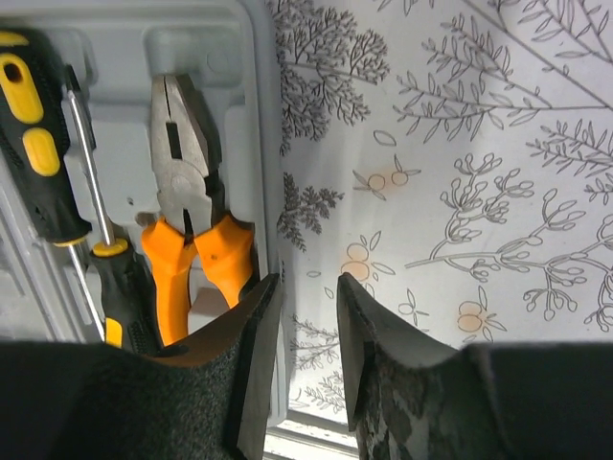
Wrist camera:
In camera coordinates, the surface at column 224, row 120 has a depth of 14.0cm.
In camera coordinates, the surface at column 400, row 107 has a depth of 13.4cm.
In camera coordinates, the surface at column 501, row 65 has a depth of 12.1cm.
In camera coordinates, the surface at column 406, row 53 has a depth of 12.5cm.
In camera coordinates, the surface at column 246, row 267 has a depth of 15.8cm.
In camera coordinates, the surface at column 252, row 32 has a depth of 12.1cm.
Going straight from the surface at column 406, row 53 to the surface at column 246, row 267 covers 10.1cm.
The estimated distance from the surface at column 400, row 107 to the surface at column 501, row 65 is 3.4cm.
